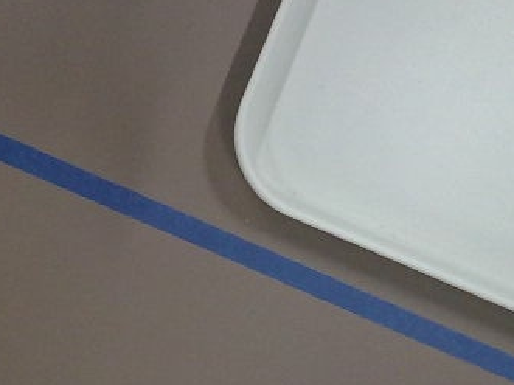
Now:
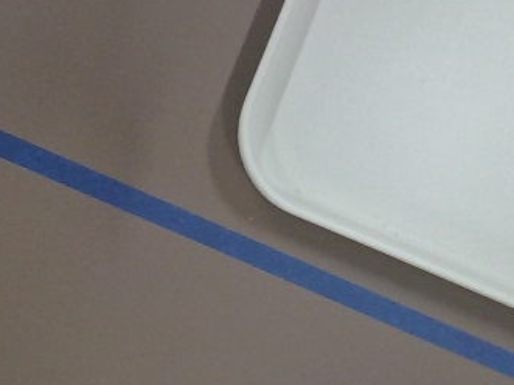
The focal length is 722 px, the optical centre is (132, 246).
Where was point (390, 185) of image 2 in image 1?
[387, 186]
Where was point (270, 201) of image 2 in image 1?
[266, 202]
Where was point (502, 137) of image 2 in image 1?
[500, 138]
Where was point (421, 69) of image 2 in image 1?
[419, 69]
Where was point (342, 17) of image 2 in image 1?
[339, 18]
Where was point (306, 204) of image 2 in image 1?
[303, 205]
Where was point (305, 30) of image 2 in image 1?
[301, 30]
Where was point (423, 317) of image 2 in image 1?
[420, 319]
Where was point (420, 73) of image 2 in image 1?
[417, 74]
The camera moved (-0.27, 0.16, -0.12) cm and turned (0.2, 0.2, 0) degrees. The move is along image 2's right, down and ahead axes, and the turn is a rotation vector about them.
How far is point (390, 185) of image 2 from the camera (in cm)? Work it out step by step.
Same point in image 1: (387, 186)
Lens distortion: small
With the camera's turn undone = (387, 186) rotated by (-0.2, -0.2, 0) degrees = (384, 189)
Parallax in x = 384 − 390 = -6 px, too small to triangulate
Estimated depth ≈ 29.7 cm
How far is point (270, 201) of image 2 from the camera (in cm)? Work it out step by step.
Same point in image 1: (266, 202)
Lens distortion: small
With the camera's turn undone = (266, 202) rotated by (-0.2, -0.2, 0) degrees = (263, 205)
Parallax in x = 263 − 270 = -7 px, too small to triangulate
Estimated depth ≈ 28.4 cm
